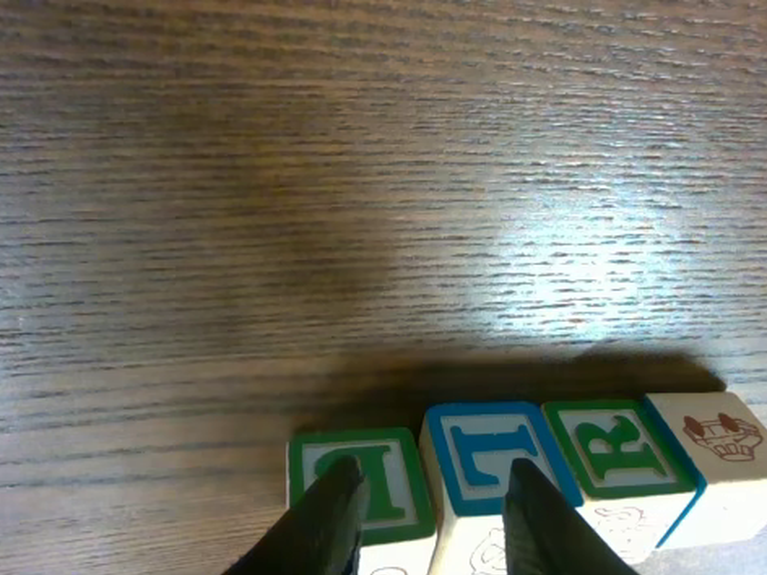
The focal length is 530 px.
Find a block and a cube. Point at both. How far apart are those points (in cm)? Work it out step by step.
Block: pixel (636, 481), depth ~ 11.7 cm
Cube: pixel (740, 463), depth ~ 12.4 cm
Difference in the image plane ~ 2.8 cm
Depth difference = 12.4 - 11.7 = 0.7 cm
Total distance = sqrt(difference in the image plane**2 + depth difference**2) = sqrt(2.8**2 + 0.7**2) = 2.9 cm
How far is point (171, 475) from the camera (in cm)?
12.2
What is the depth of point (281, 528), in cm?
6.7
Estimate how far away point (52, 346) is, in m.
0.096
